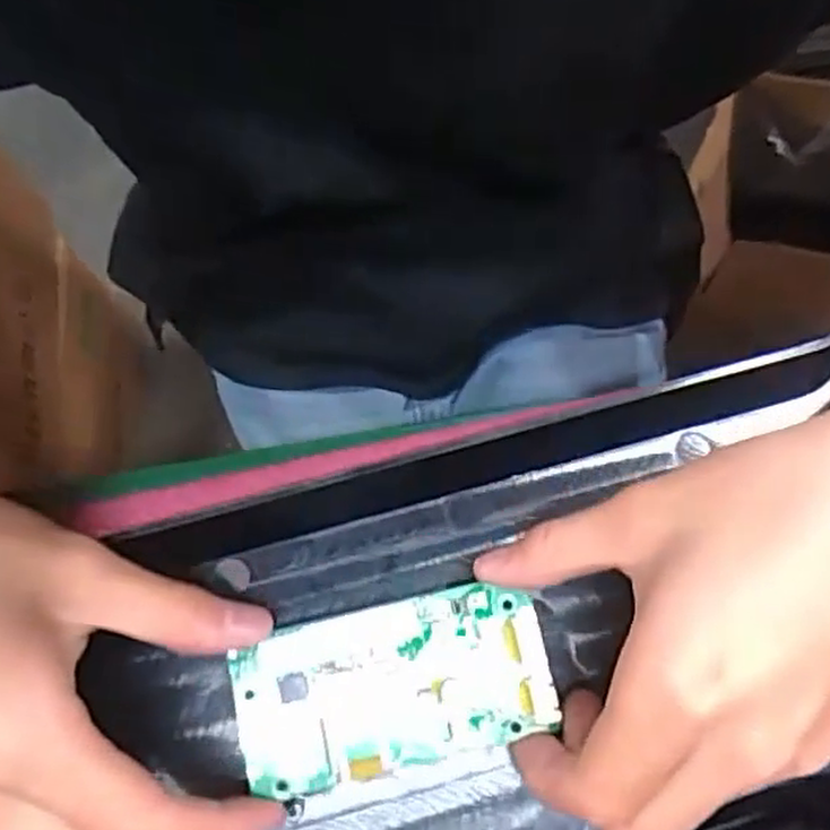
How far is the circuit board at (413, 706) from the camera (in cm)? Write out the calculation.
Opposite edges: (237, 728), (546, 650)
Actual size ≈ 9.7 cm
Size in pixels = √((546 - 237)² + (728 - 650)²) = 319 px
Focal length ≈ 840 px
Distance = focal length × actual size / size in pixels = 840 × 9.7 / 319 = 25.5 cm
